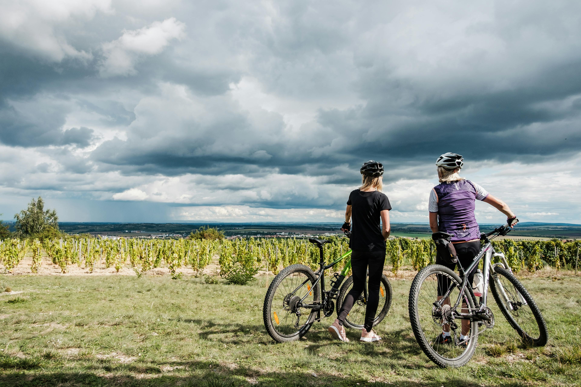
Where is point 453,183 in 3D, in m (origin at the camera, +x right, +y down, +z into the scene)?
(1.71, -0.10, 3.38)

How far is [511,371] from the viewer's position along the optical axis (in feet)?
8.82

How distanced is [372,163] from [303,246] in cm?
1254

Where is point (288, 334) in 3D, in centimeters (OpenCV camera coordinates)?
(-3, 161, 367)

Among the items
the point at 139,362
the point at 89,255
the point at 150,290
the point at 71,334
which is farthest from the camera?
the point at 89,255

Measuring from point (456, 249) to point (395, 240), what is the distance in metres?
14.5

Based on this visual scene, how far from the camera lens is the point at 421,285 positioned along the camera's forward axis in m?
2.91

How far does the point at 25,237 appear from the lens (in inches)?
1451

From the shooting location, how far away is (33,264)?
1245 centimetres

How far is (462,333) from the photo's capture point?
327 cm

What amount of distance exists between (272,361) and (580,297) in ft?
22.4

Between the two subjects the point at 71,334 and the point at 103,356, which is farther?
the point at 71,334

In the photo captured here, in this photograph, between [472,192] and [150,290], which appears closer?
[472,192]

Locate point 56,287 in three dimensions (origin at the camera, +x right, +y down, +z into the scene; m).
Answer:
(-5.64, 2.26, 7.75)

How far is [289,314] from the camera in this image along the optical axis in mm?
3660

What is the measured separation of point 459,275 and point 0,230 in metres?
51.6

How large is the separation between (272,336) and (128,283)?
6916 mm

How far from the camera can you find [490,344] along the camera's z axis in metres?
3.41

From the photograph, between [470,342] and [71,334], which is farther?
[71,334]

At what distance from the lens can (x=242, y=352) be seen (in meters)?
3.21

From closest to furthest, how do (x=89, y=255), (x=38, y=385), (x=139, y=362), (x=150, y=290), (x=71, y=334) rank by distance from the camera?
(x=38, y=385)
(x=139, y=362)
(x=71, y=334)
(x=150, y=290)
(x=89, y=255)

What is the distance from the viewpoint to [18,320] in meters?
4.36

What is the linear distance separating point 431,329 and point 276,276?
1876mm
